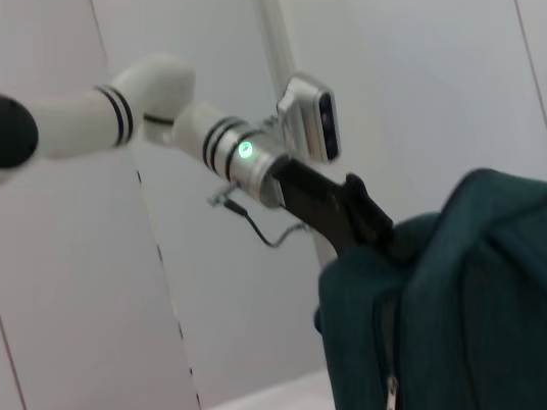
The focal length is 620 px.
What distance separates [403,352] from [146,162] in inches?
44.56

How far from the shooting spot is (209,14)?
55.71 inches

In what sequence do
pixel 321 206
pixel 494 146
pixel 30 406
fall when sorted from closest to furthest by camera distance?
pixel 321 206, pixel 494 146, pixel 30 406

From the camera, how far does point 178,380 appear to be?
58.55 inches

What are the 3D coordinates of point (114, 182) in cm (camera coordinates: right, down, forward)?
(-36.4, -5.2, 144.3)

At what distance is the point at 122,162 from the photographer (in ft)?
4.728

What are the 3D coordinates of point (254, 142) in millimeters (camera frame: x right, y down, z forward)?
(-17, -56, 553)

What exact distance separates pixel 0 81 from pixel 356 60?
782 mm

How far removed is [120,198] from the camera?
1448 mm

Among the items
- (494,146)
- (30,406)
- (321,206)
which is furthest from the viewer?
(30,406)

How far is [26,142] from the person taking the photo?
48.6 cm

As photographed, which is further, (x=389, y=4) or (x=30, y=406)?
(x=30, y=406)

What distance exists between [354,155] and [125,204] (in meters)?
0.567

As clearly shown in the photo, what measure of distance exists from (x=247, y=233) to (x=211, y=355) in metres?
0.307

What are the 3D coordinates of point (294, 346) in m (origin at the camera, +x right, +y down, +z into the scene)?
(0.050, 0.338, 1.471)

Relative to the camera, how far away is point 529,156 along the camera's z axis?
2.461 ft

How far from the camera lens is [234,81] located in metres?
1.422

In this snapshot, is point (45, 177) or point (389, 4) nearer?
point (389, 4)

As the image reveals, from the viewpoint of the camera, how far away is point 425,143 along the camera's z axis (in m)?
0.947

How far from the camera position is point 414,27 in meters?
0.900

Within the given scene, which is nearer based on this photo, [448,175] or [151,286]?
[448,175]

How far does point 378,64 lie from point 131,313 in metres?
0.826

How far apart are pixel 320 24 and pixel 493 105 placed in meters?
0.509
